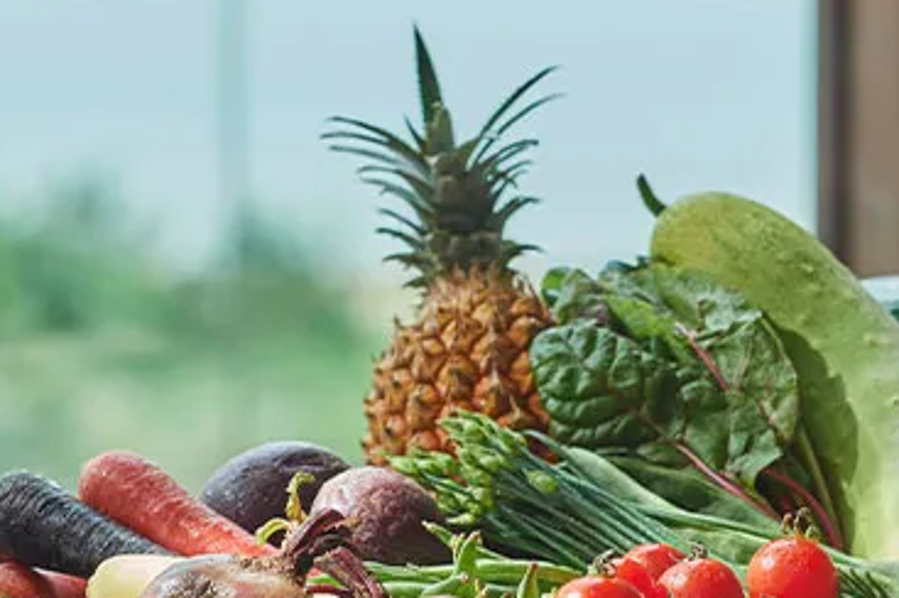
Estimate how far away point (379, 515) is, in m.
2.119
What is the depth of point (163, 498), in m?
2.168
